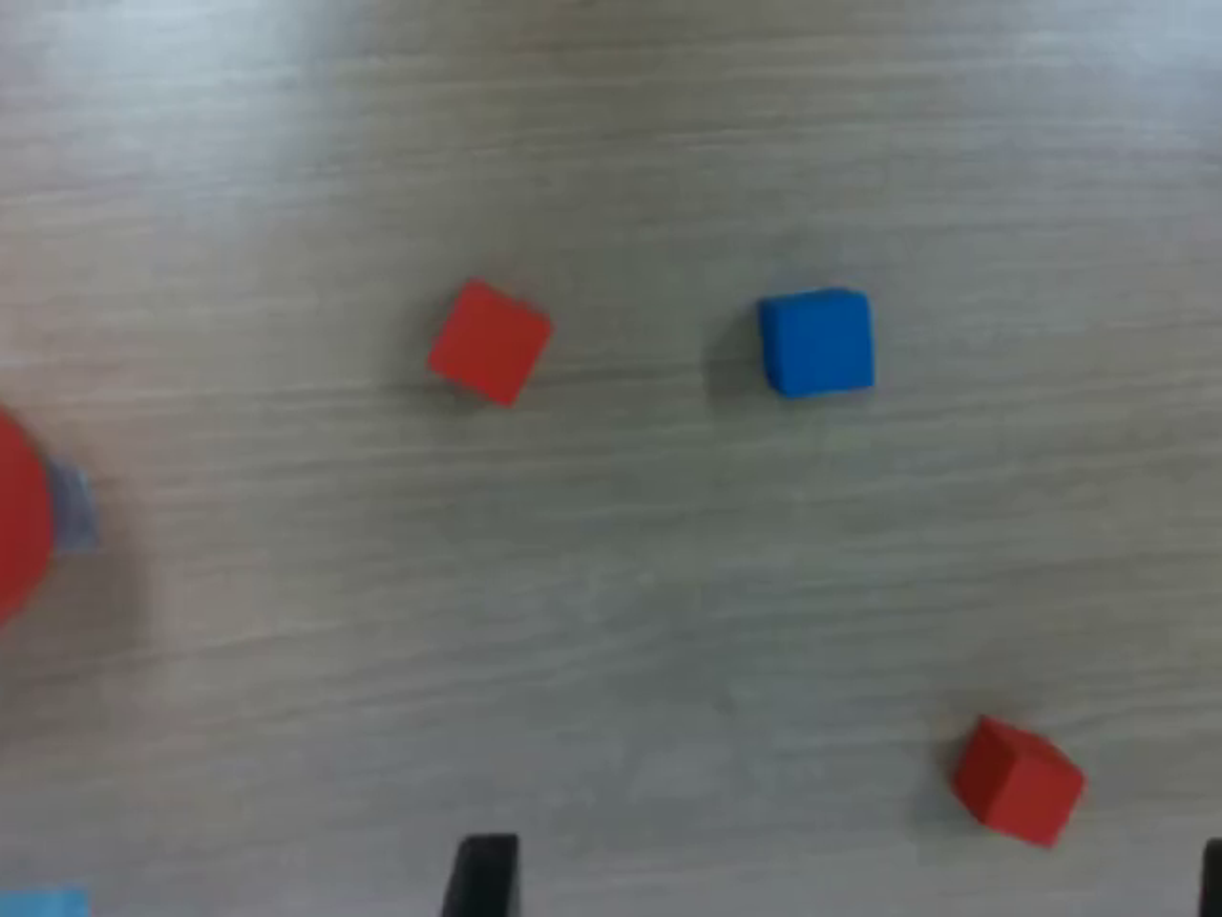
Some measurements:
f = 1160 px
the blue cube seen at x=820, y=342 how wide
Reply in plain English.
0.031 m
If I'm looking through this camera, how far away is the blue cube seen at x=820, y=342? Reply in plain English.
Estimated at 0.316 m.
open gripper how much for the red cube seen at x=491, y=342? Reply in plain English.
The red cube seen at x=491, y=342: about 0.026 m.
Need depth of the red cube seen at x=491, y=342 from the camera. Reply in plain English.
It's about 0.309 m away.
